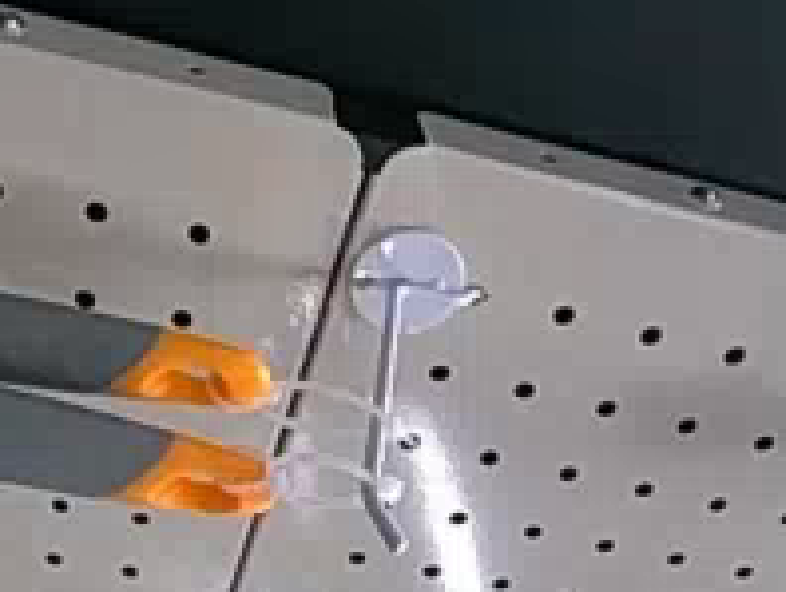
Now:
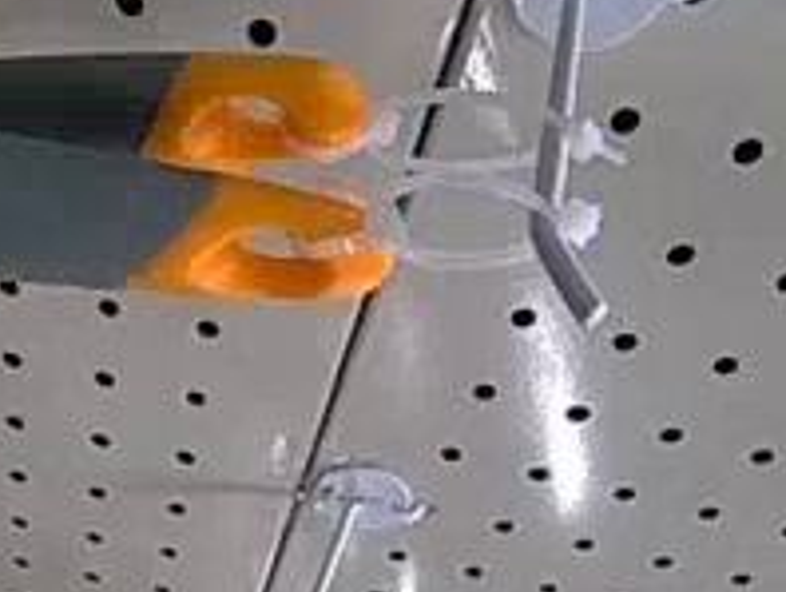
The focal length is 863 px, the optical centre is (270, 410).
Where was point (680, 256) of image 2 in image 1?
[489, 458]
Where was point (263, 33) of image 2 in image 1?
[182, 319]
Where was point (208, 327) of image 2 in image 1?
[140, 517]
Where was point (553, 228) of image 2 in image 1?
[375, 493]
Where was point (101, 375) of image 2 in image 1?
[51, 556]
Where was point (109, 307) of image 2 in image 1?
[60, 505]
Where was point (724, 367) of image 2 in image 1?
[532, 533]
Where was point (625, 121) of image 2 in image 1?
[439, 372]
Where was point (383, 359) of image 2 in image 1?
[278, 537]
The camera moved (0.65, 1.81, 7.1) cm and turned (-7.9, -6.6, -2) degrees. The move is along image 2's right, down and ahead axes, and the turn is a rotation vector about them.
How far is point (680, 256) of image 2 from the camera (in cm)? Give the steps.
Same point in image 1: (489, 458)
Lens distortion: small
With the camera's turn undone = (489, 458) rotated by (7.9, 6.6, 2) degrees = (599, 348)
Shift in y = 348 - 256 = 92 px
Pixels from centre = 348 - 410 = -62 px
Depth = (focal length * move down - pixels from centre * move ahead) / shift = (863 * 1.81 - (-62) * 7.1) / 92 = (1562.03 - (-440.2)) / 92 = 2002.23 / 92 = 21.8 cm
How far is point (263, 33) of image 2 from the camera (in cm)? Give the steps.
Same point in image 1: (182, 319)
Lens distortion: small
With the camera's turn undone = (182, 319) rotated by (7.9, 6.6, 2) degrees = (286, 195)
Shift in y = 195 - 33 = 162 px
Pixels from centre = 195 - 410 = -215 px
Depth = (focal length * move down - pixels from centre * move ahead) / shift = (863 * 1.81 - (-215) * 7.1) / 162 = (1562.03 - (-1526.5)) / 162 = 3088.53 / 162 = 19.1 cm
